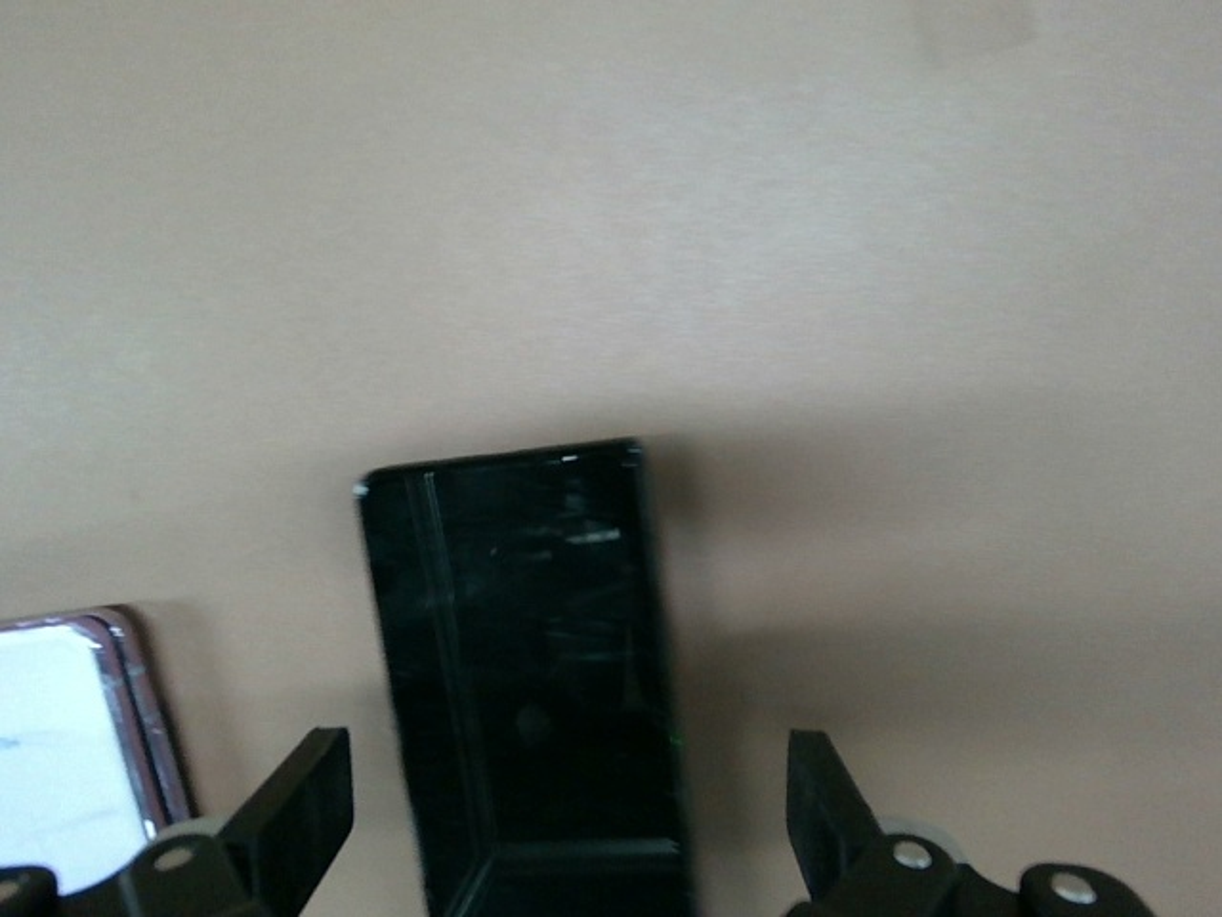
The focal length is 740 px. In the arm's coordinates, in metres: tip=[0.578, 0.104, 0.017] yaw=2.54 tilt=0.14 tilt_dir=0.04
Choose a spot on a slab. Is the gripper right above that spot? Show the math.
Slab: pixel (527, 669)
Going straight down, the gripper lands at: (576, 728)
Offset right in the image ≈ -0.011 m
Offset up in the image ≈ 0.014 m
Image right, in the arm's axes = (cos(yaw), sin(yaw)) = (cos(2.54), sin(2.54)) = (-0.824, 0.566)
Image up, in the arm's axes = (-sin(yaw), cos(yaw)) = (-0.566, -0.824)
Move = offset right × image right + offset up × image up = -0.011 × (-0.824, 0.566) + 0.014 × (-0.566, -0.824) = (0.001, -0.018) m
Target = tip + move = (0.578, 0.104) + (0.001, -0.018) = (0.579, 0.086) m
Length of the move = √(0.001² + (-0.018)²) = 0.018 m
Lined up (within 0.02 m)? 0.018 < 0.02, so yes
